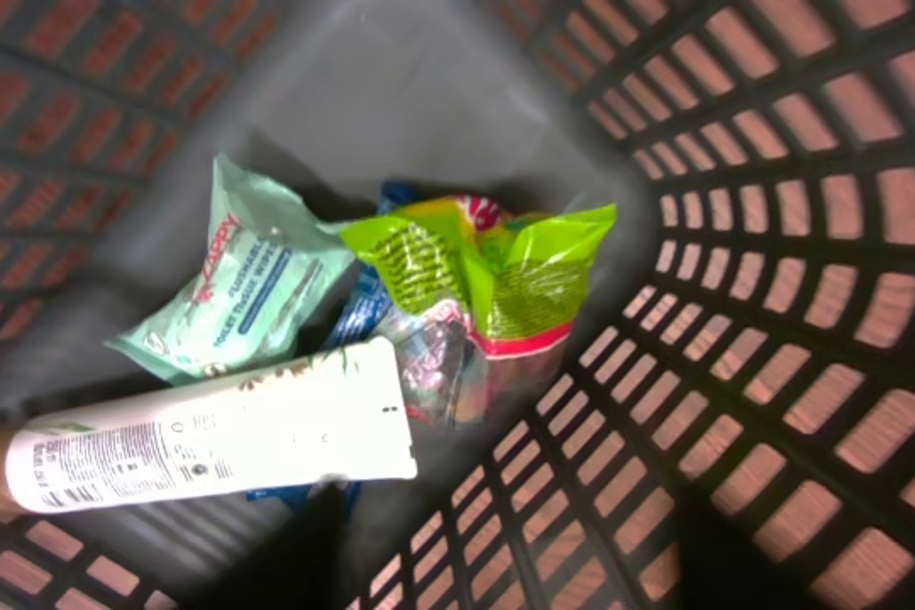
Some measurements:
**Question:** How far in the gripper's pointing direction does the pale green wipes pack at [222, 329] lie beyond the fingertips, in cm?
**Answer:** The pale green wipes pack at [222, 329]: 17.0 centimeters.

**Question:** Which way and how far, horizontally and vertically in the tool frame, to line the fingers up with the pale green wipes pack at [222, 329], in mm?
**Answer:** Move 139 millimeters to the left and 59 millimeters down.

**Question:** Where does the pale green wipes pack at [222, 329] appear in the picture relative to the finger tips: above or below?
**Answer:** The pale green wipes pack at [222, 329] appears above the finger tips in the picture.

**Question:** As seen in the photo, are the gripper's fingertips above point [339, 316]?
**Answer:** No.

